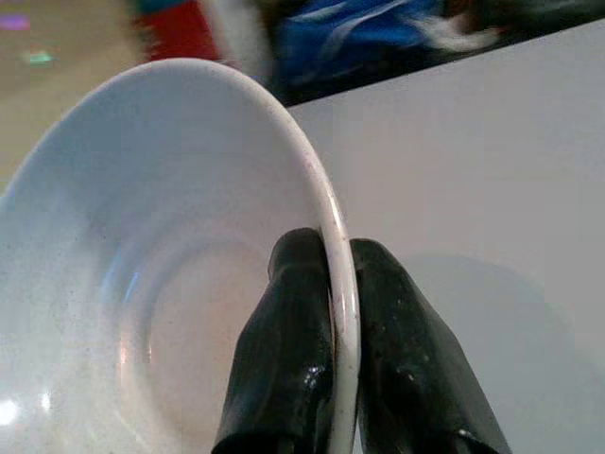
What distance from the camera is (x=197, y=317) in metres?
0.14

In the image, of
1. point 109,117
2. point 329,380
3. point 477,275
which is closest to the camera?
point 329,380

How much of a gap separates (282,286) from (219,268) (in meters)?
0.08

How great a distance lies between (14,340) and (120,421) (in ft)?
0.17

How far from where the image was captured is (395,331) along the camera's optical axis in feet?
0.20

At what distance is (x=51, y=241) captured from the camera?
0.15m

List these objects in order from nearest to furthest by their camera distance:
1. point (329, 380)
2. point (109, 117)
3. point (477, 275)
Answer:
point (329, 380) < point (109, 117) < point (477, 275)

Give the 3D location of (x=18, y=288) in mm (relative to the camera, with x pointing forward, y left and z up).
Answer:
(147, 109, -25)

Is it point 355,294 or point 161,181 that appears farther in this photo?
point 161,181

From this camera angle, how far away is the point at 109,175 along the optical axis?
5.87 inches

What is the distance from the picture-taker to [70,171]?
0.15 metres

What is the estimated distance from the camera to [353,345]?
0.07m

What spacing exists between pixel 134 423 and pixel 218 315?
0.05 meters

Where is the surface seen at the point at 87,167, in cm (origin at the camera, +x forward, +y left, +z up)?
(14.7, 8.3, 2.1)

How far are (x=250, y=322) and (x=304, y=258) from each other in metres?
0.02

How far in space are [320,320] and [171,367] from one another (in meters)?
0.10

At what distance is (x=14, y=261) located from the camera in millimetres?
146

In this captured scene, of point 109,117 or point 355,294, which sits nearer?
point 355,294

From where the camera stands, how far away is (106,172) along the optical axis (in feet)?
0.49

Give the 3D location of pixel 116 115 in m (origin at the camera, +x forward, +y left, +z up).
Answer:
(0.134, 0.065, 0.037)

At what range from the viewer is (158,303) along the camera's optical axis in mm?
155

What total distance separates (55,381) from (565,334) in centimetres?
24.9

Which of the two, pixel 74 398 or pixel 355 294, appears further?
pixel 74 398
